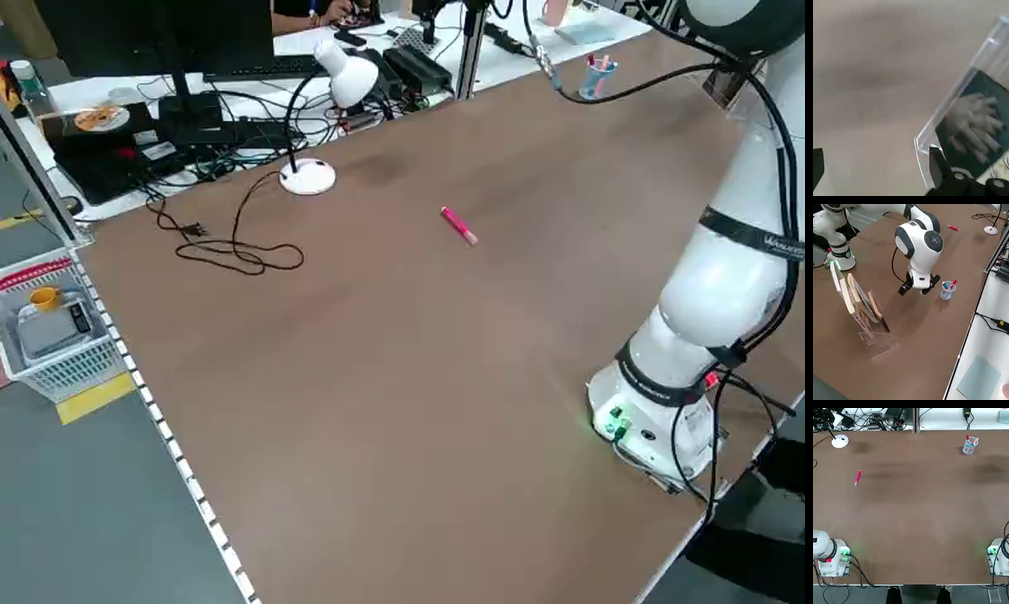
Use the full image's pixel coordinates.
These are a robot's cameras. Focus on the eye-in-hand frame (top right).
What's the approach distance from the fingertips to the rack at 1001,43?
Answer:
18.5 centimetres.
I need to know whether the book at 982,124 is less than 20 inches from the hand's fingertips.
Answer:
Yes.
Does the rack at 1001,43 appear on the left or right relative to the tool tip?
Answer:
Right.
